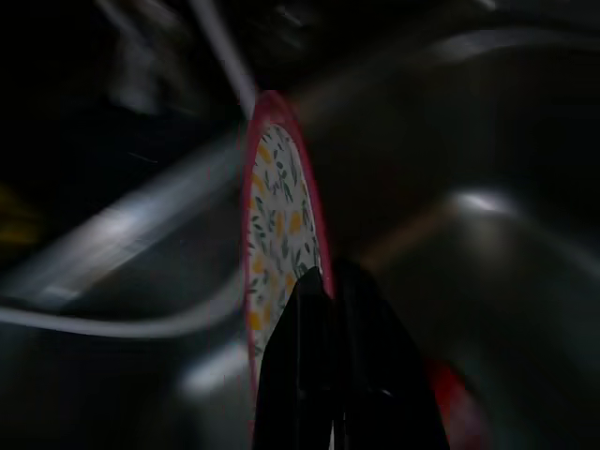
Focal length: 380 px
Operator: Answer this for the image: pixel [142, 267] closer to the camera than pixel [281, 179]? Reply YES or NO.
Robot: NO
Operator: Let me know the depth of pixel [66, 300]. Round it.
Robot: Around 30 cm
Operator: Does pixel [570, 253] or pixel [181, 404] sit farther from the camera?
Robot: Pixel [181, 404]
